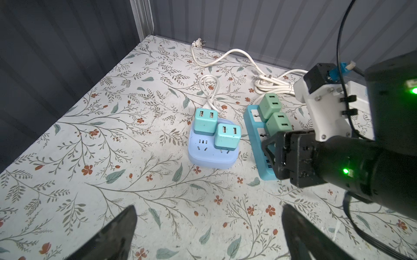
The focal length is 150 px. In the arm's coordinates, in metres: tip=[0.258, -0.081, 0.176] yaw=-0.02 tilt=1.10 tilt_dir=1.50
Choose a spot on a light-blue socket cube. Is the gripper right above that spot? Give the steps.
Light-blue socket cube: pixel (212, 158)
Where the gripper would land: (195, 232)
Offset right in the image: about 0.023 m
Offset up in the image: about 0.104 m
Image right, in the arm's axes = (cos(yaw), sin(yaw)) = (cos(-0.02), sin(-0.02)) = (1.000, -0.020)
Image up, in the arm's axes = (-sin(yaw), cos(yaw)) = (0.020, 1.000)
Move = offset right * image right + offset up * image up = 0.023 * (1.000, -0.020) + 0.104 * (0.020, 1.000) = (0.025, 0.104) m
Target = tip + move = (0.258, -0.081) + (0.025, 0.104) = (0.283, 0.023) m
Distance to move = sqrt(0.025^2 + 0.104^2) = 0.107 m
Lined up (within 0.02 m)? 0.107 >= 0.02, so no
